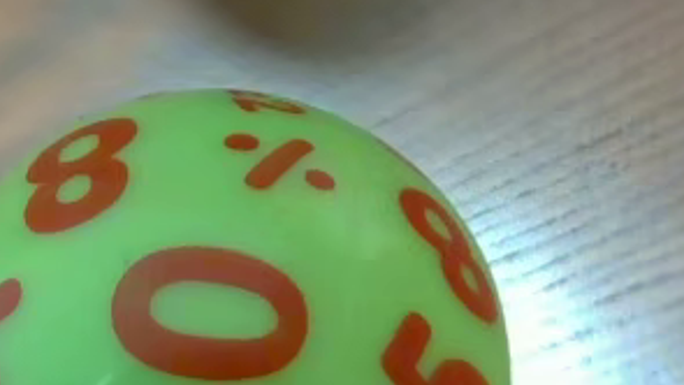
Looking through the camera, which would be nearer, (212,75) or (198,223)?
(198,223)

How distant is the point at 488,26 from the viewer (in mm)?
144

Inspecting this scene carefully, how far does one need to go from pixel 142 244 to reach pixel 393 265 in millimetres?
22

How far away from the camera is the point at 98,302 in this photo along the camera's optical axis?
0.193 feet

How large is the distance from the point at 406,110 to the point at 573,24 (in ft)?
0.110

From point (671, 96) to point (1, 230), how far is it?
0.126 m

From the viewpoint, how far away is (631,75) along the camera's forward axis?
0.148 m

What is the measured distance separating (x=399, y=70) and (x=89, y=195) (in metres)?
0.092

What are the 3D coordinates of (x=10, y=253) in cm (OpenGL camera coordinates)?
(-3.0, -0.6, -6.4)

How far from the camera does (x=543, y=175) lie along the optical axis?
0.157m

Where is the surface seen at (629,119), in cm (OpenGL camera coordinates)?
(5.3, 1.4, -15.2)

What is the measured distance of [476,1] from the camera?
0.464ft

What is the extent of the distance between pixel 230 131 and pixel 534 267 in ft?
0.361

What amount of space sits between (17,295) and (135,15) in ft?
0.309

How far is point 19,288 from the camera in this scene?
0.061 m

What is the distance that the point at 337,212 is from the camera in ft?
0.222

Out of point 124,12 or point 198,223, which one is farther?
point 124,12

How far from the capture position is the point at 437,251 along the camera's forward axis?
0.072 m

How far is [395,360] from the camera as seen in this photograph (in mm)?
64

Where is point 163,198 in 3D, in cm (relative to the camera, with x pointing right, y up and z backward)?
(-1.6, -0.1, -6.5)
